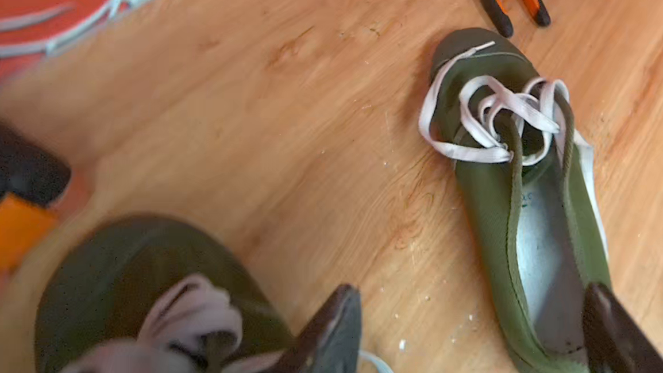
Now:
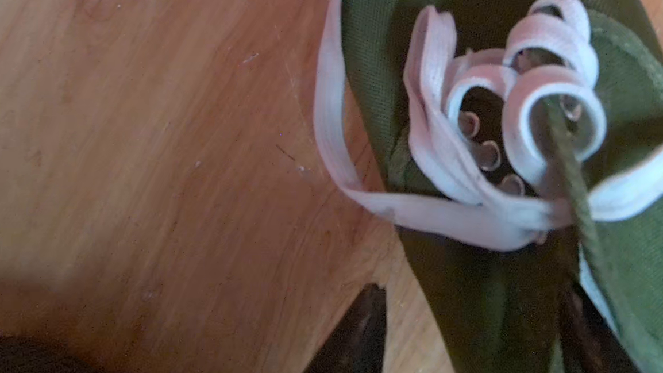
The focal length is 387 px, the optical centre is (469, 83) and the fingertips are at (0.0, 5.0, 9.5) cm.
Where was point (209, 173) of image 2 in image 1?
[329, 157]
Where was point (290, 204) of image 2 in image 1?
[375, 179]
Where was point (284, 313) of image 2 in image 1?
[358, 238]
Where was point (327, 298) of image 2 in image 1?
[387, 231]
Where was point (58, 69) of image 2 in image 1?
[247, 90]
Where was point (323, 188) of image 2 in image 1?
[395, 174]
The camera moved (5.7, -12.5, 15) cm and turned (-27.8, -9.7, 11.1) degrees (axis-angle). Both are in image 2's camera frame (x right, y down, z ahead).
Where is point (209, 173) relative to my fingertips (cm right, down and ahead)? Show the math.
In image 1: (329, 157)
Lens distortion: small
Corrected for the turn = (329, 157) rotated by (27.8, 9.7, -11.1) degrees = (397, -14)
Parallax in x = 397 - 209 = 188 px
Pixels from centre = 397 - 469 = -72 px
Depth = (focal length * move right - pixels from centre * move ahead) / parallax = (387 * 5.7 - (-72) * 15) / 188 = (2205.9 - (-1080)) / 188 = 3285.9 / 188 = 17.5 cm
Right of the camera ~ -11.8 cm
Down from the camera ~ 3.8 cm
From the fingertips = (right, down, depth) - fingertips = (-11.8, 3.8, 17.5) - (0.0, 5.0, 9.5) = (-11.8, -1.2, 8.0) cm
Is that point where the fingertips would close? no
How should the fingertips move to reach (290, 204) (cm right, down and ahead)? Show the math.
In image 1: (375, 179)
Lens distortion: small
Corrected for the turn = (375, 179) rotated by (27.8, 9.7, -11.1) degrees = (445, -2)
Parallax in y = -2 - 204 = -206 px
Pixels from centre = -2 - 83 = -85 px
Depth = (focal length * move down - pixels from centre * move ahead) / parallax = (387 * (-12.5) - (-85) * 15) / (-206) = (-4837.5 - (-1275)) / (-206) = -3562.5 / (-206) = 17.3 cm
Right of the camera ~ -8.0 cm
Down from the camera ~ 5.1 cm
From the fingertips = (right, down, depth) - fingertips = (-8.0, 5.1, 17.3) - (0.0, 5.0, 9.5) = (-8.0, 0.1, 7.8) cm
Is that point where the fingertips would close? no
